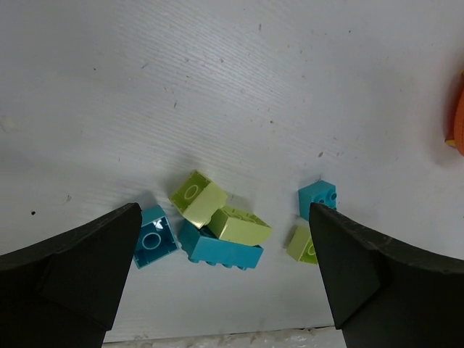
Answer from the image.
A horizontal scan of the image sees the lime brick at (301, 243) before the long teal brick at (222, 248). At which edge, right or left, does the scan finish? Answer: Left.
Is the claim 'the small teal brick at (154, 237) is not on the left side of the photo' correct? Answer: No.
A lid slides in horizontally and hides the lime brick at (301, 243) only after hiding the long teal brick at (222, 248). From which side of the image does it enter: right or left? Answer: Left.
